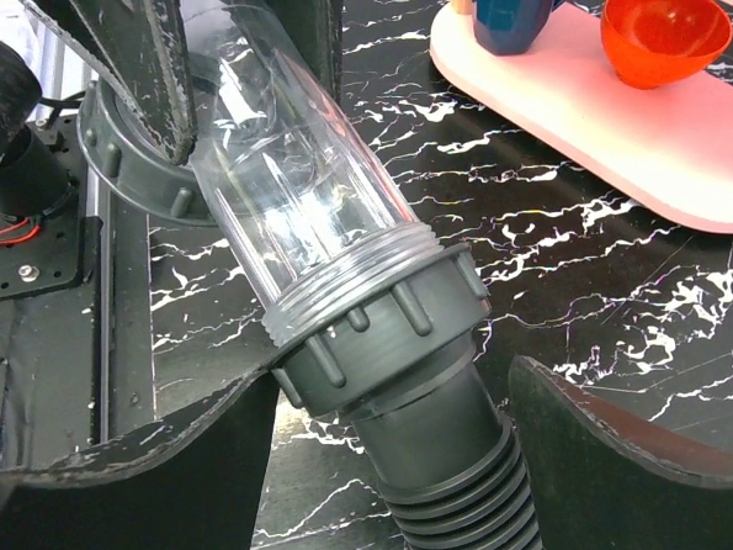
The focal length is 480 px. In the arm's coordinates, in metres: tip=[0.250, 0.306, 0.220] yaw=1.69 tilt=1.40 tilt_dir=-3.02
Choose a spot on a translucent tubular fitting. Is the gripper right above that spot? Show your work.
Translucent tubular fitting: pixel (313, 216)
Going straight down, the gripper lands at: (393, 364)
Offset right in the picture: about -0.021 m
Offset up in the picture: about 0.023 m
Picture right, in the arm's axes = (cos(yaw), sin(yaw)) = (cos(1.69), sin(1.69)) = (-0.119, 0.993)
Picture up, in the arm's axes = (-sin(yaw), cos(yaw)) = (-0.993, -0.119)
Move = offset right * picture right + offset up * picture up = -0.021 * (-0.119, 0.993) + 0.023 * (-0.993, -0.119) = (-0.020, -0.024) m
New position = tip + move = (0.250, 0.306) + (-0.020, -0.024) = (0.230, 0.282) m
Length of the move = sqrt((-0.020)^2 + (-0.024)^2) = 0.031 m
Lined up (within 0.02 m)? 0.031 >= 0.02, so no
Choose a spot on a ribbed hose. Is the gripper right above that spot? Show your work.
Ribbed hose: pixel (469, 529)
Going straight down, the gripper lands at: (393, 364)
Offset right in the picture: about 0.022 m
Offset up in the picture: about -0.046 m
Picture right, in the arm's axes = (cos(yaw), sin(yaw)) = (cos(1.69), sin(1.69)) = (-0.119, 0.993)
Picture up, in the arm's axes = (-sin(yaw), cos(yaw)) = (-0.993, -0.119)
Move = offset right * picture right + offset up * picture up = 0.022 * (-0.119, 0.993) + (-0.046) * (-0.993, -0.119) = (0.043, 0.027) m
New position = tip + move = (0.250, 0.306) + (0.043, 0.027) = (0.293, 0.333) m
Length of the move = sqrt(0.043^2 + 0.027^2) = 0.051 m
Lined up (within 0.02 m)? 0.051 >= 0.02, so no
